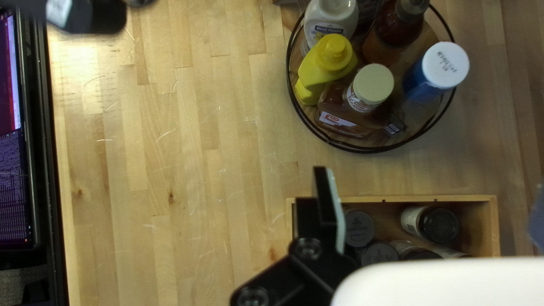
Prompt: Suppose the image is mirrored so that its top and bottom trade places. Is the white lid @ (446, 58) then on the right or left side?
Response: Right.

Prompt: For someone facing the lens head-on, which arm, right or left, could reach the white lid without crossing their body?
Response: Left.

